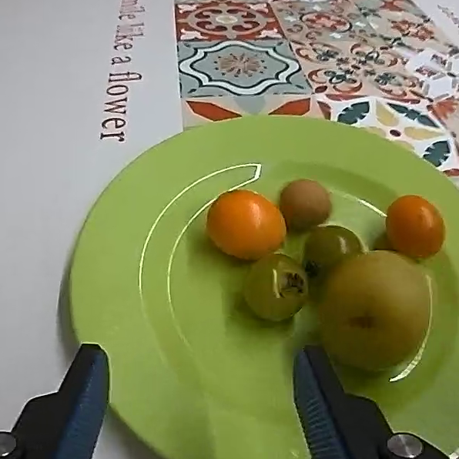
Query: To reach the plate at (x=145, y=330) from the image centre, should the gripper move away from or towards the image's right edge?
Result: away from
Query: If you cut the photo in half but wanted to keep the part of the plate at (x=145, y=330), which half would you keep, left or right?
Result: left
